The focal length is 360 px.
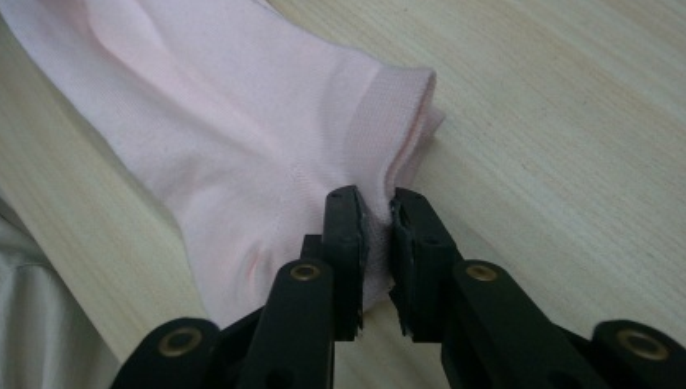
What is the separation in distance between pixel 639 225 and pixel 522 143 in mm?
44

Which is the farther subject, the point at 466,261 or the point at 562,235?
the point at 562,235

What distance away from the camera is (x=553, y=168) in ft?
0.391

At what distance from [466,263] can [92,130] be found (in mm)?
152

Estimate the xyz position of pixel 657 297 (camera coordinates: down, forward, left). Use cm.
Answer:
(3.2, 10.9, -9.7)

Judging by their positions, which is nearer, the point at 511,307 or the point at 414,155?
the point at 511,307

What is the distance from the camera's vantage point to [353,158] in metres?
0.100

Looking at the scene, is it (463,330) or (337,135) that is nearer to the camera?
(463,330)

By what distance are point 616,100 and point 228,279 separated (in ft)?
0.455

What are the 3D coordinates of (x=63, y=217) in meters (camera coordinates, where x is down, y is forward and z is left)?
(0.009, 0.138, 0.110)

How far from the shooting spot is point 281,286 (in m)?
0.067

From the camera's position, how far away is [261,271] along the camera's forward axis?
0.097 metres

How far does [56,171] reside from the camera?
0.142 m

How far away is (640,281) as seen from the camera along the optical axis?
0.110 metres

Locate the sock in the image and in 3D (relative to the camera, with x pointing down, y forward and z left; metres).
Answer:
[243, 122], at (-0.023, 0.114, 0.032)

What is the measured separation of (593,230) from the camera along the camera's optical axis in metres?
0.115

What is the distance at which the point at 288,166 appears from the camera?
10.4cm
